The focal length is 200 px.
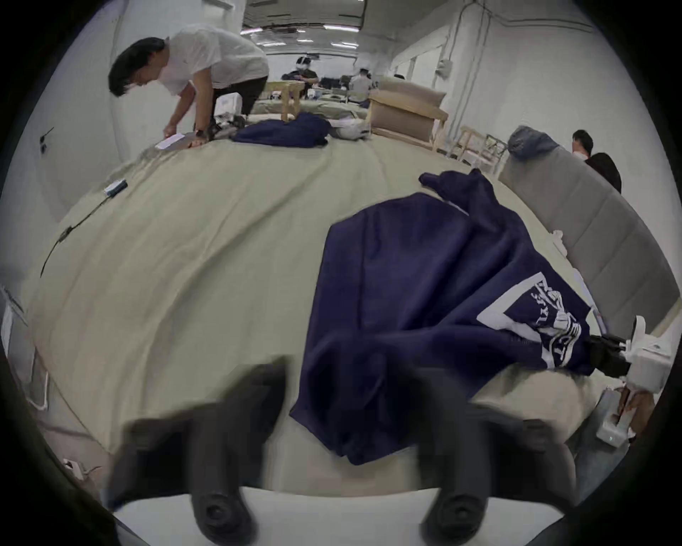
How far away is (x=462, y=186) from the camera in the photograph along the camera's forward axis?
389mm

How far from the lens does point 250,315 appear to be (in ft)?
0.574

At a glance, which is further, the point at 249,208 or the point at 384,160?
the point at 384,160

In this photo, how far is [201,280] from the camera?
0.186 metres

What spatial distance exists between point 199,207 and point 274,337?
0.835 ft

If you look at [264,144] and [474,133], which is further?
[474,133]

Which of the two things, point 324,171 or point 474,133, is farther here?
point 474,133

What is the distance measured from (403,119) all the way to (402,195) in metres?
1.079

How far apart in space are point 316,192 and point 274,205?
8.0 centimetres

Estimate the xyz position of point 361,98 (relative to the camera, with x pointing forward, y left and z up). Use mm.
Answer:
(3235, -427, 3728)

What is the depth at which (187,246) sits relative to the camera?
21.1cm

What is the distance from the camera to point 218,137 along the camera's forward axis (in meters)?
0.569

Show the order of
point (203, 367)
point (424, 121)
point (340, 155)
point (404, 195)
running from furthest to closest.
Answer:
point (424, 121), point (340, 155), point (404, 195), point (203, 367)

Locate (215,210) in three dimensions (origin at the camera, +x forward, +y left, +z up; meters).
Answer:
(0.262, 0.193, 0.097)

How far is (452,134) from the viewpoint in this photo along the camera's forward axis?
8.672ft

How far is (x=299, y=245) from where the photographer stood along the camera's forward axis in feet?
0.785

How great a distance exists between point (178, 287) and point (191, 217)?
135mm

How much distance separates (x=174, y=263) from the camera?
7.52 inches

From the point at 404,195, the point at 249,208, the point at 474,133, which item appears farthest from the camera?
the point at 474,133

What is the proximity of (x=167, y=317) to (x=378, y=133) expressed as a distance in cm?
151.7

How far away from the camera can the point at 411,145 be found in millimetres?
795

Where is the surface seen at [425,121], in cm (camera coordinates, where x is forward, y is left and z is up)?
(96.5, -52.6, 96.2)

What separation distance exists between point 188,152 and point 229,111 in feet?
0.791
